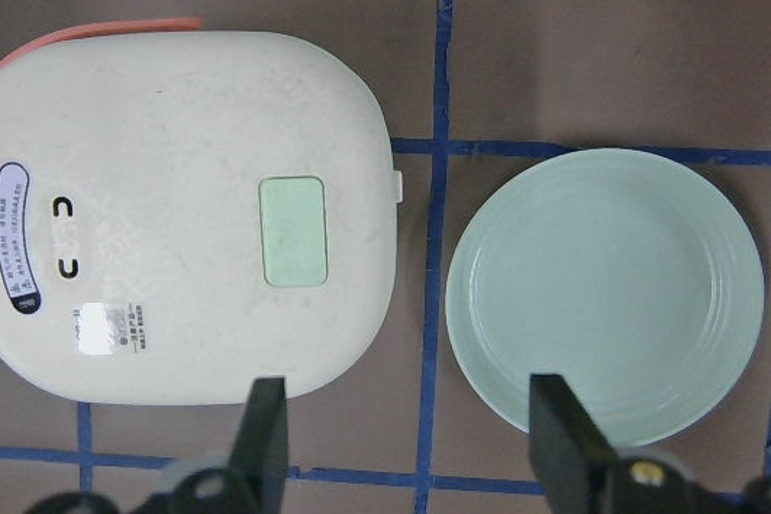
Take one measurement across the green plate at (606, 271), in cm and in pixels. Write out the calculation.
Actual size ≈ 19.9 cm
Opposite edges: (451, 269), (760, 320)
Apparent size = √((760 − 451)² + (320 − 269)²) = 313 px
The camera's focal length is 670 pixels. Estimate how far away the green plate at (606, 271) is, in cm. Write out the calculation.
Distance = focal length × actual size ÷ apparent size = 670 × 19.9 ÷ 313 = 42.6 cm
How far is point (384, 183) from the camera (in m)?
0.276
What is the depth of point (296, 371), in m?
0.279
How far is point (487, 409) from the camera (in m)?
0.466
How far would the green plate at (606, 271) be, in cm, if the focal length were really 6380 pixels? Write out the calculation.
Distance = focal length × actual size ÷ apparent size = 6380 × 19.9 ÷ 313 = 405.6 cm
